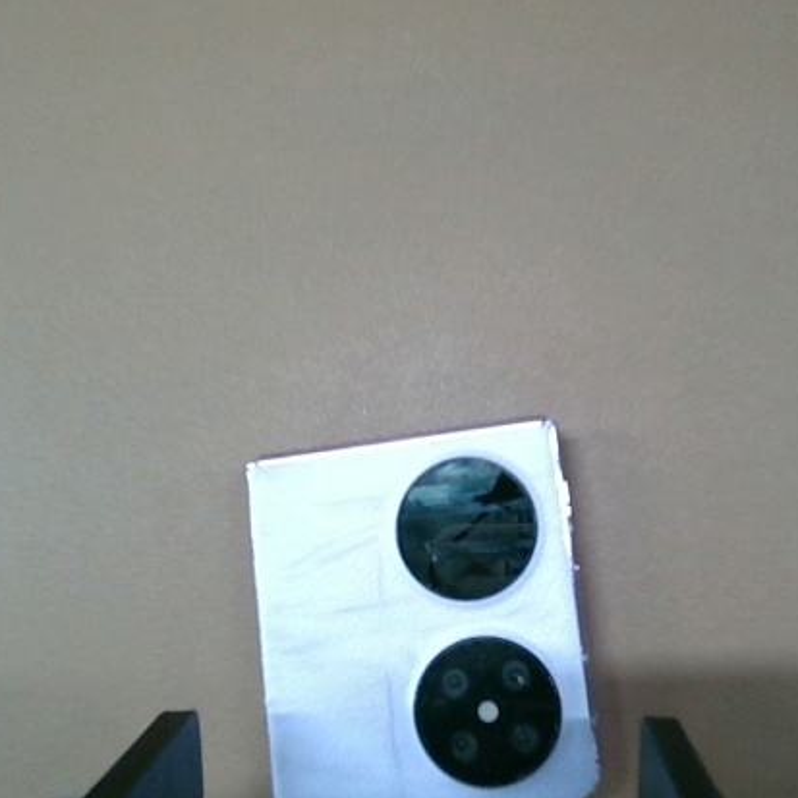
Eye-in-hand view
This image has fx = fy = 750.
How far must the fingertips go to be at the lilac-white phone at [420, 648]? 1.9 cm
